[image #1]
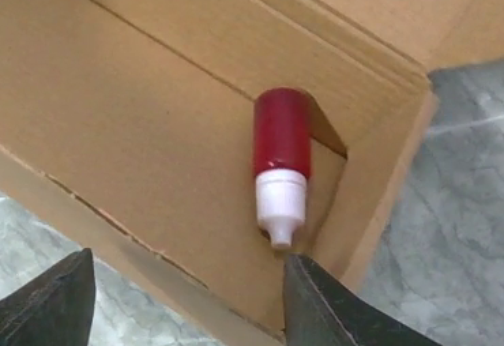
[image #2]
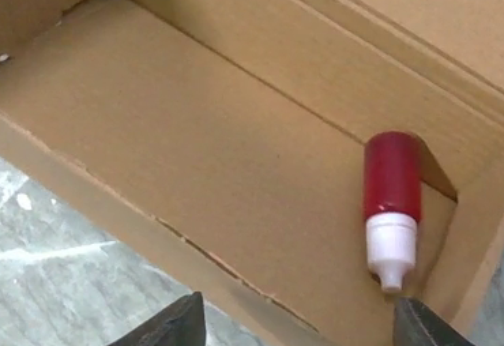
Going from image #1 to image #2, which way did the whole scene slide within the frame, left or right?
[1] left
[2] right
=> 2
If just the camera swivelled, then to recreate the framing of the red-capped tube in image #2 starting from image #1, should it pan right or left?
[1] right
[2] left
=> 2
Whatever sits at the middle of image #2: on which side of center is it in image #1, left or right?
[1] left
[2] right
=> 1
